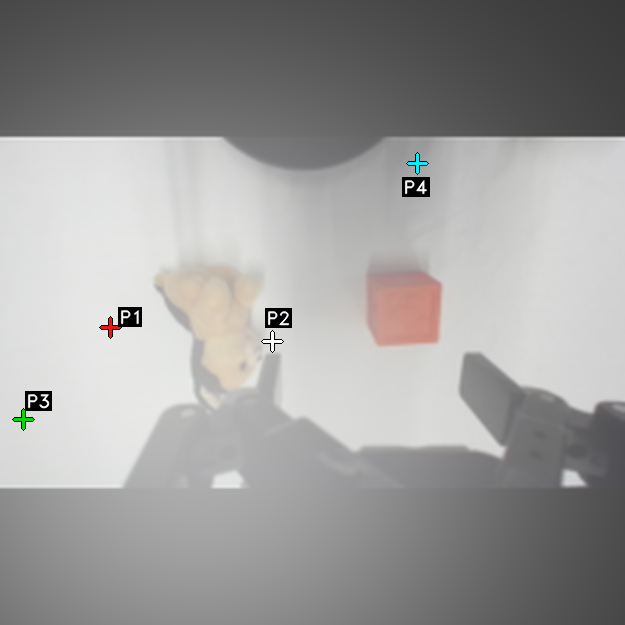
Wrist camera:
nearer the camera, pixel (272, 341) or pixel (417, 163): Pixel (417, 163)
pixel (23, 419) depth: 39 centimeters
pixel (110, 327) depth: 35 centimeters
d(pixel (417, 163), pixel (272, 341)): 22 centimeters
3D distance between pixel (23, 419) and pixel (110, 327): 17 centimeters
